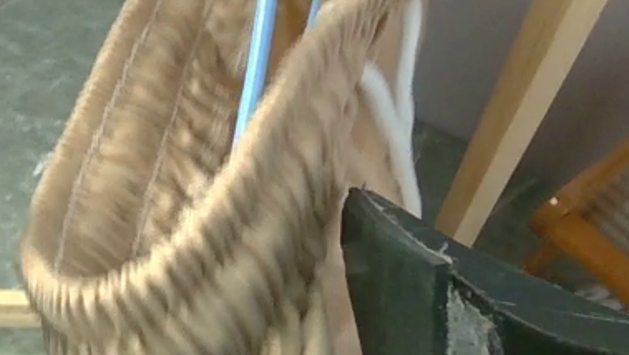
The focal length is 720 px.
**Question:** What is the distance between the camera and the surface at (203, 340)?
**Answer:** 137 mm

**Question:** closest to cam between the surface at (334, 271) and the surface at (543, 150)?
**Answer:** The surface at (334, 271)

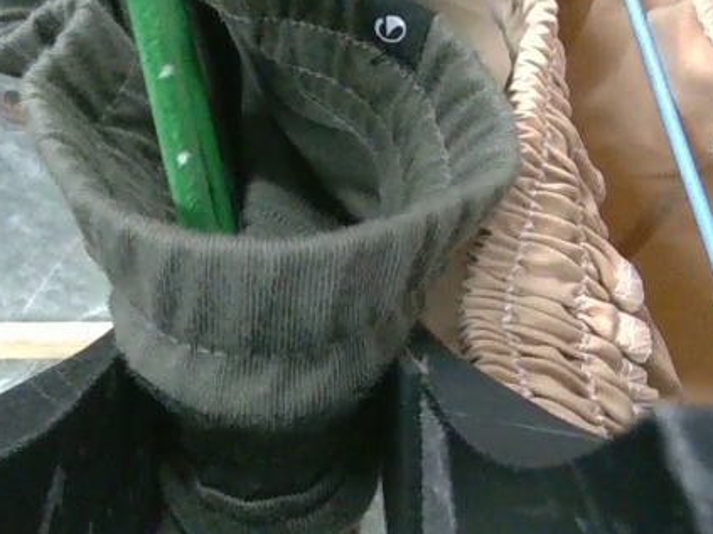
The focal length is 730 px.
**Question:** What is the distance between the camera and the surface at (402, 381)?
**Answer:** 107 mm

